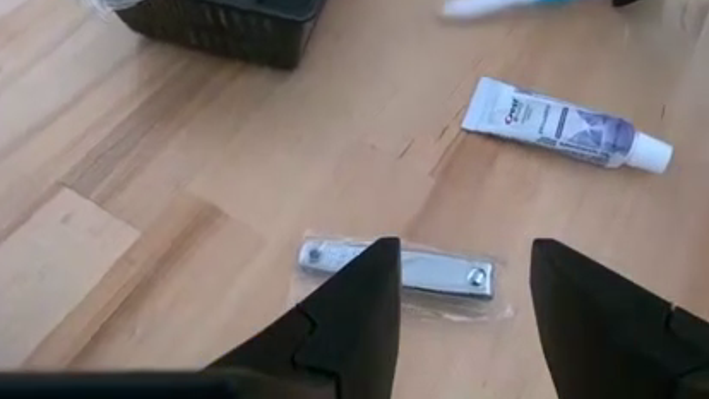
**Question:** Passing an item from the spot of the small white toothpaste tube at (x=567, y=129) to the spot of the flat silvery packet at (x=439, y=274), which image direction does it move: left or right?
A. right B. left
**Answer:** B.

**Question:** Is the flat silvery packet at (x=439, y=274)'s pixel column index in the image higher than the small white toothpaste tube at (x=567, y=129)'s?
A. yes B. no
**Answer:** B.

